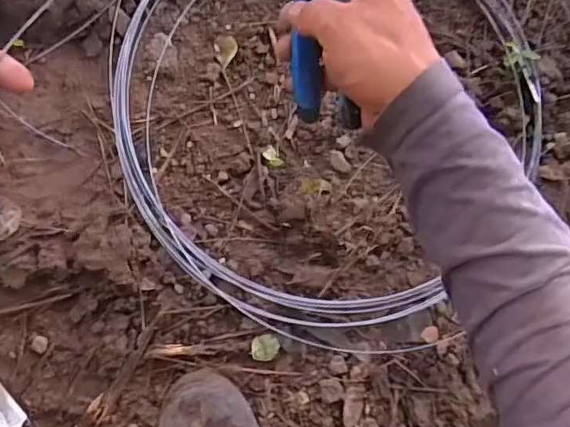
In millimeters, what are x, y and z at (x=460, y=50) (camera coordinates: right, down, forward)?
(206, -193, 679)

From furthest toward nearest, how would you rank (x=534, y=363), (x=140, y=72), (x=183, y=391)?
(x=140, y=72) > (x=183, y=391) > (x=534, y=363)

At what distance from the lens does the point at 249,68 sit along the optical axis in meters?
0.64

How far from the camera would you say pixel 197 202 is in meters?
0.61

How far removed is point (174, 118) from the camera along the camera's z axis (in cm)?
62.2

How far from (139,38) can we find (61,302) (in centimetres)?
30.0

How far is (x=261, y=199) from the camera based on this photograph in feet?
2.08

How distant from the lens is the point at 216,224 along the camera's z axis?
61.7 centimetres

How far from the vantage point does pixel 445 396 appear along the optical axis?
2.056 ft

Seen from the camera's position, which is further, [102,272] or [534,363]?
[102,272]

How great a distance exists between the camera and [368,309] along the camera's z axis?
629mm

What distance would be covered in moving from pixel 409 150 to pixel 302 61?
11.0cm

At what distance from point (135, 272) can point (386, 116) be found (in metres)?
0.34

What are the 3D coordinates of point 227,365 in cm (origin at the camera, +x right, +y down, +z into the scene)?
(-6.3, 16.1, 60.1)

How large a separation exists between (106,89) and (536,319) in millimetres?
471

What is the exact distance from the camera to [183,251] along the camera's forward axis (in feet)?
1.94

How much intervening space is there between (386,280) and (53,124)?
1.307 ft

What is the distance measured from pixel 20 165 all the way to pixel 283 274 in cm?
30.7

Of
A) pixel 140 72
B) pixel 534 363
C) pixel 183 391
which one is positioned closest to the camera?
pixel 534 363

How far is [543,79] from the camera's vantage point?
2.155 feet

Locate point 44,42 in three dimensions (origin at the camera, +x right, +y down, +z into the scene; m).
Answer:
(-0.258, -0.183, 0.581)

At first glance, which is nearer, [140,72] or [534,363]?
[534,363]
